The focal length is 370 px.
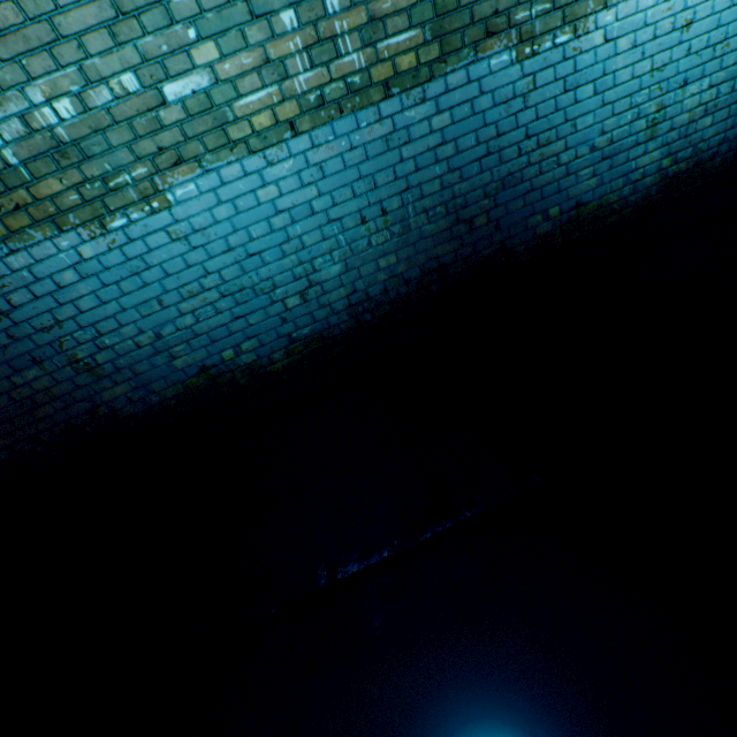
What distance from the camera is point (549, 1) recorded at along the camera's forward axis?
7.59 feet

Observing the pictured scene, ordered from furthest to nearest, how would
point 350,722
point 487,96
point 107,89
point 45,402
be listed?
point 45,402
point 487,96
point 107,89
point 350,722

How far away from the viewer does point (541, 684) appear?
1.64m

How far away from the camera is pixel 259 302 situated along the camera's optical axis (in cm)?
276

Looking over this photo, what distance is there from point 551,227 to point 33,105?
3.48m

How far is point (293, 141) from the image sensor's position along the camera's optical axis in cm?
232

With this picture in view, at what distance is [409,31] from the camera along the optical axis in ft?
7.22

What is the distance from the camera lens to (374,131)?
2.42 m

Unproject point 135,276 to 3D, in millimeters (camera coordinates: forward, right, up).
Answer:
(2469, -1562, 613)

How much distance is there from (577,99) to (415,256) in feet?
5.14

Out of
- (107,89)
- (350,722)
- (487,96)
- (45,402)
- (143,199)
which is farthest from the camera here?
(45,402)

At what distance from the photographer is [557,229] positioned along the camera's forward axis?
311cm

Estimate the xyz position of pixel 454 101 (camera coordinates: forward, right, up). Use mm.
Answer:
(2453, 571, 1775)

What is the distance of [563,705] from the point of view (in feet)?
5.14

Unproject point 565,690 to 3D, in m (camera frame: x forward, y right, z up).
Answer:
(1.60, 0.86, -1.40)

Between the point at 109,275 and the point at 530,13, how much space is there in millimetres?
3170

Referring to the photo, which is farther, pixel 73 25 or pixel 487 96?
pixel 487 96

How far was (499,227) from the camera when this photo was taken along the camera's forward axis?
297 centimetres

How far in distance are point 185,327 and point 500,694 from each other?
2.83 metres

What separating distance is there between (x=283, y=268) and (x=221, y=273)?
1.42ft

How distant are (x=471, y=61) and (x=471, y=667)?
11.3 feet

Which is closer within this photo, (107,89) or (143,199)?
(107,89)

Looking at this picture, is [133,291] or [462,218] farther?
[462,218]
